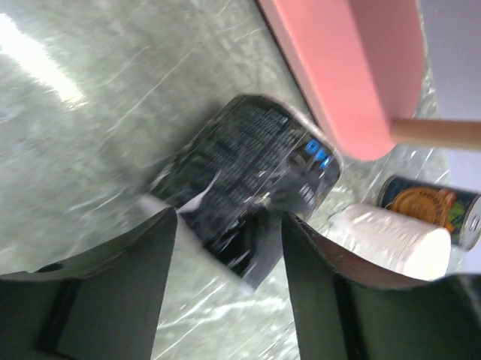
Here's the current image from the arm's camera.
Distance of the plain white roll from the gripper fingertips? (Unit: inches)

9.4 in

What left-right shift would put the TCP in line with the tin can located at (453, 209)? (Unit: inches)

right by 10.2 in

How far does the hand have to reach forward to get level with the tin can located at (453, 209)? (Unit: inches)

4.6 in

